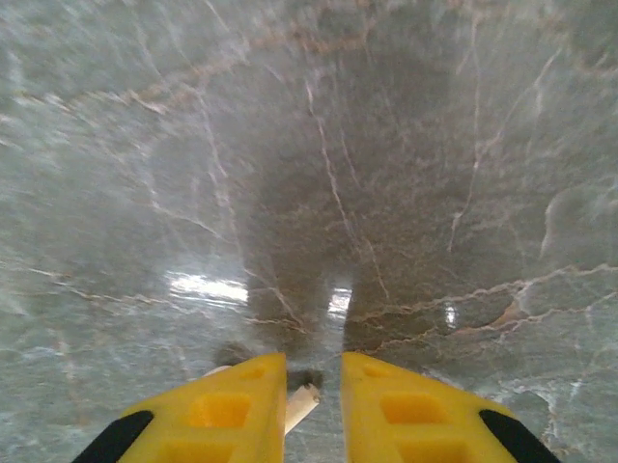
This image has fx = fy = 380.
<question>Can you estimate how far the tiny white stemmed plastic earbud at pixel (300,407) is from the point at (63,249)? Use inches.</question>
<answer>It's about 2.9 inches.</answer>
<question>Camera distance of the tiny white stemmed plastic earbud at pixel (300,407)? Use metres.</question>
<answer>The depth is 0.100 metres.</answer>
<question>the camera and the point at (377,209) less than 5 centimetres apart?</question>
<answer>no</answer>
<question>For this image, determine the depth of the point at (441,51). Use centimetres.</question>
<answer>Looks like 6.5 centimetres.</answer>
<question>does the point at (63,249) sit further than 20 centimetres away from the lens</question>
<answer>no</answer>
